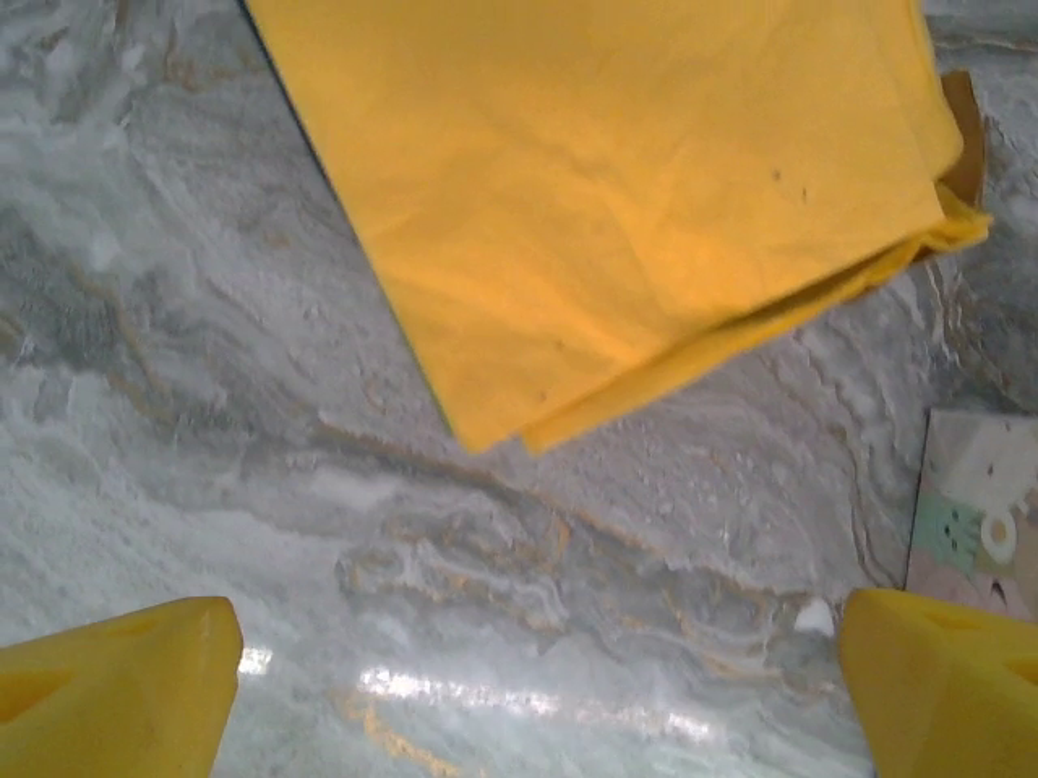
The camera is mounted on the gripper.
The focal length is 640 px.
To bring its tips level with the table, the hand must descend 18.4 cm.
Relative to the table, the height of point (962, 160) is 5.2 cm.
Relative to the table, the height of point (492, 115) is 6.1 cm.
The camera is 27.2 cm above the table.
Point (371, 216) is 6.7 cm above the table.
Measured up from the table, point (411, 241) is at 6.7 cm.
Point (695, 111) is 5.8 cm above the table.
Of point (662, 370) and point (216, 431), point (216, 431) is lower.
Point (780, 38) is 5.7 cm above the table.
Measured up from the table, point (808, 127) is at 5.8 cm.
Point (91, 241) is 0.0 cm above the table.
